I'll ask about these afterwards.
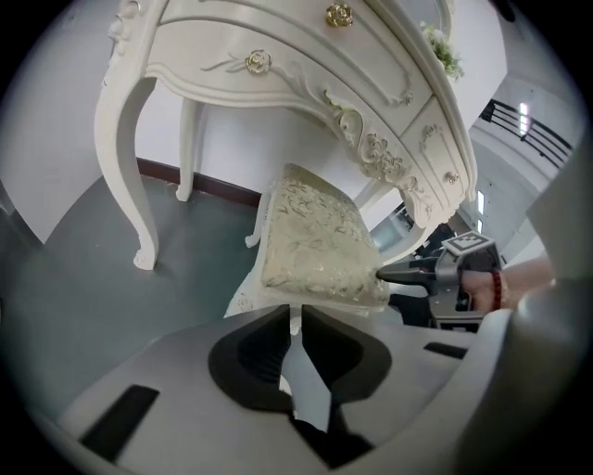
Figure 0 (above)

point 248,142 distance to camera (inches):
21.0
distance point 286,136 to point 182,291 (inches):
30.2
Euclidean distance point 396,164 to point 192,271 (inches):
28.4
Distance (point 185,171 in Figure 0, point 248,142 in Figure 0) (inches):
11.7
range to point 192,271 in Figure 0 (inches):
19.0
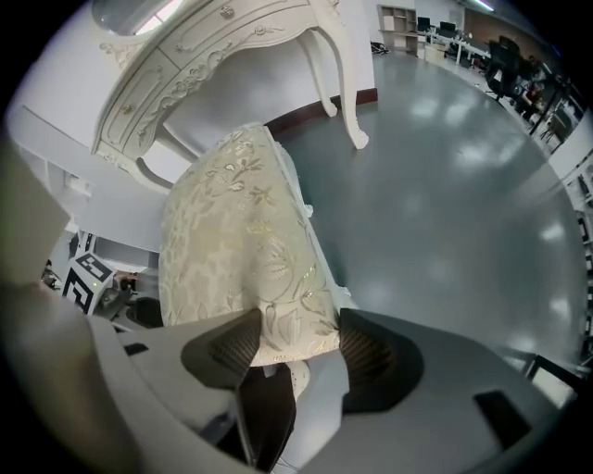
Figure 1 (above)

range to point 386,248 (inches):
17.4
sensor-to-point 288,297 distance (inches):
3.7
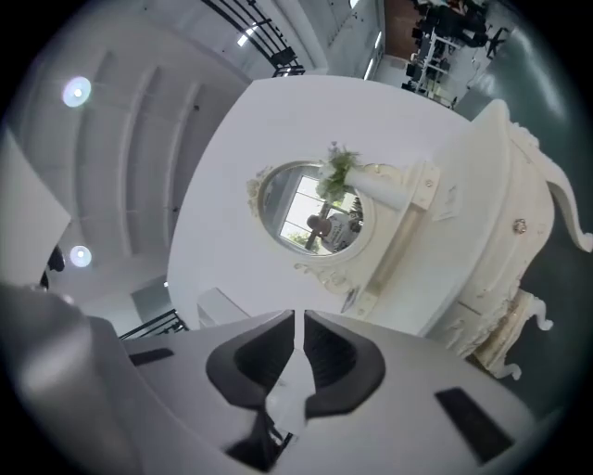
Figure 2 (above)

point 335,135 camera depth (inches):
22.7
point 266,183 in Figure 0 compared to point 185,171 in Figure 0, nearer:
point 185,171 in Figure 0
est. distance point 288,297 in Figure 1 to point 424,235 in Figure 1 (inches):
21.2
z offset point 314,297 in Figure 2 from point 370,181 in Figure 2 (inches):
12.0
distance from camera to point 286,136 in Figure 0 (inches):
21.3
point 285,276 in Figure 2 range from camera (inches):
33.0
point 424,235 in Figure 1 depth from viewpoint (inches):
15.5
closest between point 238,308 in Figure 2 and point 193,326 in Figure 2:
point 238,308 in Figure 2
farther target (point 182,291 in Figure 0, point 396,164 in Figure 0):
point 182,291 in Figure 0
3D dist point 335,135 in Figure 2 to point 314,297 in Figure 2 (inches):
34.1
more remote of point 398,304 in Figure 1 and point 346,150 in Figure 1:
point 346,150 in Figure 1
